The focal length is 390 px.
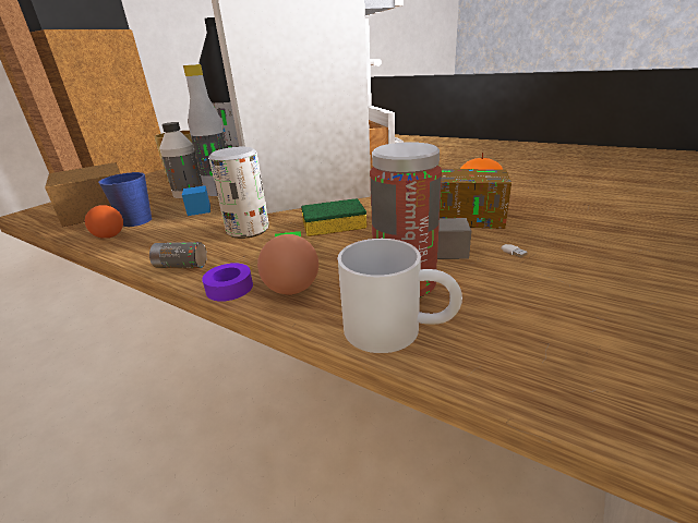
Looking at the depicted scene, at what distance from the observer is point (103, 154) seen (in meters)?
2.048

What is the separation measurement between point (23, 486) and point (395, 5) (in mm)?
1402

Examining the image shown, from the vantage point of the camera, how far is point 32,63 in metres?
1.751

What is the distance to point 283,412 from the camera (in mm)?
1179

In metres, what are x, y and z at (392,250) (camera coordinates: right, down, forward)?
(0.041, -0.011, 0.373)

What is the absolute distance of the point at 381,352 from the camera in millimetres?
348

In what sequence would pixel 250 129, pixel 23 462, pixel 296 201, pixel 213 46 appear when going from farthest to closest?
1. pixel 23 462
2. pixel 213 46
3. pixel 296 201
4. pixel 250 129

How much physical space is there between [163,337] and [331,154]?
47.89 inches

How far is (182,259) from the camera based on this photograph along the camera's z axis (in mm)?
495

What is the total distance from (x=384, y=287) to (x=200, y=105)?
576mm

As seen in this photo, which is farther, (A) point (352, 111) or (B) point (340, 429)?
(B) point (340, 429)

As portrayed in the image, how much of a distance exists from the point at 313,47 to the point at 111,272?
1.428ft

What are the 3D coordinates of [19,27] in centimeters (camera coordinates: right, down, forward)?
(-141.6, -100.4, 168.8)

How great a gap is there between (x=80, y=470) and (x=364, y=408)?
0.785 meters

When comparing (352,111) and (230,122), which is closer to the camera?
(352,111)

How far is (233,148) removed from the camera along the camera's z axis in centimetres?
57.0

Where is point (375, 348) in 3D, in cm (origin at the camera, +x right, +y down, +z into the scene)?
(2.4, 7.6, 34.7)

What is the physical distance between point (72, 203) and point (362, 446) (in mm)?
877

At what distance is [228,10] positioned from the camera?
0.531 meters

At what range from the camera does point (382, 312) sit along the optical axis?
327 mm

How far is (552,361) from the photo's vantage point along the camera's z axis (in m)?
0.327

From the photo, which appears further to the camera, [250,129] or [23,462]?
[23,462]

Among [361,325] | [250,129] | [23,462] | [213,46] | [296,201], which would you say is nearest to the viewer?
[361,325]
